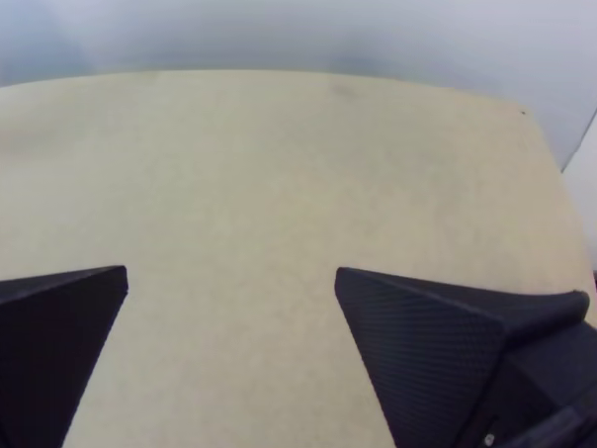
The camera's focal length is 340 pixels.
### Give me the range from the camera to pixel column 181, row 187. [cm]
~33.1 centimeters

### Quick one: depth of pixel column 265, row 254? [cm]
~29.3 centimeters

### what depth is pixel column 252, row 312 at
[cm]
~26.4 centimeters

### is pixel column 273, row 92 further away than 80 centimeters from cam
nope

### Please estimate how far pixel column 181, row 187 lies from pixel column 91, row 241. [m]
~0.110 meters

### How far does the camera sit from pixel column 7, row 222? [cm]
~29.7 centimeters

